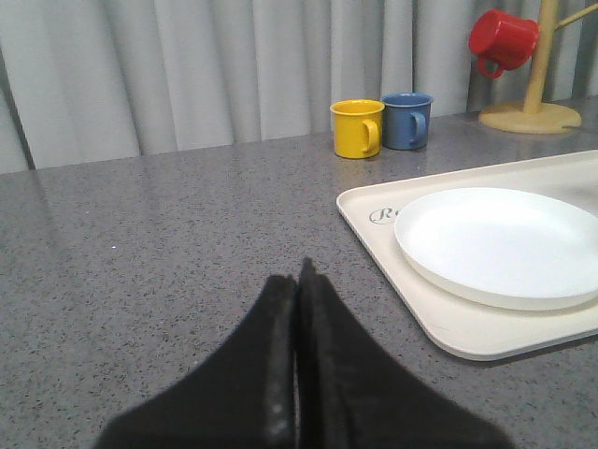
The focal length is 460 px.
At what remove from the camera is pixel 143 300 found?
1.287 feet

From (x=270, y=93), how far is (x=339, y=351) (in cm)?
68.6

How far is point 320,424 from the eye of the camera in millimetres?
72

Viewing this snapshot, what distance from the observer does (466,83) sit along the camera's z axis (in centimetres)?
80.9

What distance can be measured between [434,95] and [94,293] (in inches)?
24.75

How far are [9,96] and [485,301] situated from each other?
68.9 cm

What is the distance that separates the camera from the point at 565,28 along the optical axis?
31.41 inches

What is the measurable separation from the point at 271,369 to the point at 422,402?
0.076 ft

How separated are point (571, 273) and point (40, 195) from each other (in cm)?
61.9

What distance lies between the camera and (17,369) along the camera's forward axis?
33.0cm

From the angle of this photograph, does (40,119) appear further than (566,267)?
Yes

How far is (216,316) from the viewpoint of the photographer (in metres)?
0.366

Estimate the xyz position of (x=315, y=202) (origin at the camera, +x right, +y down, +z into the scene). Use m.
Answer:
(0.018, -0.001, 0.545)

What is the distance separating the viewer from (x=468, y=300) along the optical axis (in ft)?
1.190

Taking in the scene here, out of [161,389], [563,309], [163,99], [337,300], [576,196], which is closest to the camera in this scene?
[337,300]

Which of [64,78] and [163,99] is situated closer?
[64,78]

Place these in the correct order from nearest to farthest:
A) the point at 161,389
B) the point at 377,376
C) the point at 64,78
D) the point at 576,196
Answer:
the point at 377,376, the point at 161,389, the point at 576,196, the point at 64,78

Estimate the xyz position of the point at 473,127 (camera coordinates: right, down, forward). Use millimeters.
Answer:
(286, -125, 759)

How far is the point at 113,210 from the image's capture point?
557 mm

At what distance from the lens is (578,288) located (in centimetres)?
36.1

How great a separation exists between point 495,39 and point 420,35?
0.141m

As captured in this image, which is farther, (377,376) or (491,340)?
(491,340)

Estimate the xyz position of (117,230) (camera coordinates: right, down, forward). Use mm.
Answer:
(-202, 30, 509)
